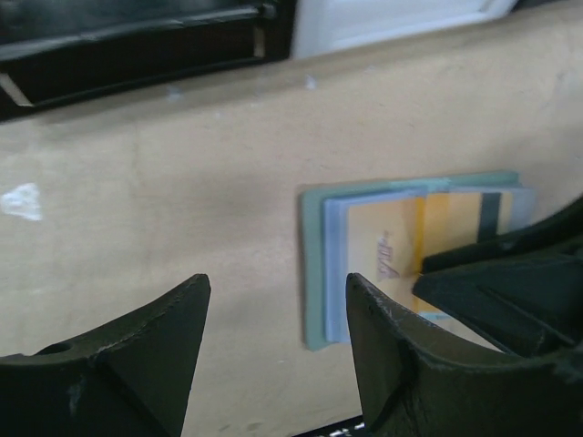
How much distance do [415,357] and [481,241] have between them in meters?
0.196

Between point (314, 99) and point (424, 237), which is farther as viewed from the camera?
point (424, 237)

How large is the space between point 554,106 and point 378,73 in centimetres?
14.6

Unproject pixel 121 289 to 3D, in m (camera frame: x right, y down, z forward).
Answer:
(-0.091, 0.035, 0.184)

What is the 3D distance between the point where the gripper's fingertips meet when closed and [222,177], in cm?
6.9

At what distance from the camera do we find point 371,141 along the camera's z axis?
210 millimetres

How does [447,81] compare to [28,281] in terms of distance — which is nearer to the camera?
[28,281]

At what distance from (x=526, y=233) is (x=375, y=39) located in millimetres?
142

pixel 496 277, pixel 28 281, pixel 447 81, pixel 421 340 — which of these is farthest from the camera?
pixel 447 81

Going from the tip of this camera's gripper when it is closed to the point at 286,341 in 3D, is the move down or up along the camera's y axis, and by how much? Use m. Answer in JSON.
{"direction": "down", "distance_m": 0.052}

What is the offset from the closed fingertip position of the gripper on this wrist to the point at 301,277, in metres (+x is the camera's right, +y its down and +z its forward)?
(0.011, 0.009, 0.069)

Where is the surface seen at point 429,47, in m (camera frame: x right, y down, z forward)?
(0.079, -0.103, 0.208)

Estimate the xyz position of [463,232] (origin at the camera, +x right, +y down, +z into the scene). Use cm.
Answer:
(11.0, 0.7, 23.2)

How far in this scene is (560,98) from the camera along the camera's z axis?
250mm

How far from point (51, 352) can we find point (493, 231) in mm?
245

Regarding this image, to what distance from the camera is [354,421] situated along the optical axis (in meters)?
0.260

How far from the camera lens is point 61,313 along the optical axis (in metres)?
0.177

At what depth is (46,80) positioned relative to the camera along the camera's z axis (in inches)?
4.79

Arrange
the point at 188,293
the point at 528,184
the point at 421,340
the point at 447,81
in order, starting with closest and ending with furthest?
the point at 421,340 → the point at 188,293 → the point at 447,81 → the point at 528,184

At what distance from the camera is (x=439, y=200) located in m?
0.224

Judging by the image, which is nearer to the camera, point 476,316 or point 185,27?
point 185,27

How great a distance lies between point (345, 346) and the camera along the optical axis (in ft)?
0.787

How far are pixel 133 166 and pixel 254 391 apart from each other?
0.513 ft

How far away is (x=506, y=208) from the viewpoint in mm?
233

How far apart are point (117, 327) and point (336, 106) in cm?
15.8

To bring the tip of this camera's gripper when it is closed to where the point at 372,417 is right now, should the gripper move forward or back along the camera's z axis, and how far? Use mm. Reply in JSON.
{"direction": "back", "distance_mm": 46}

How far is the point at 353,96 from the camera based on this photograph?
0.657 ft
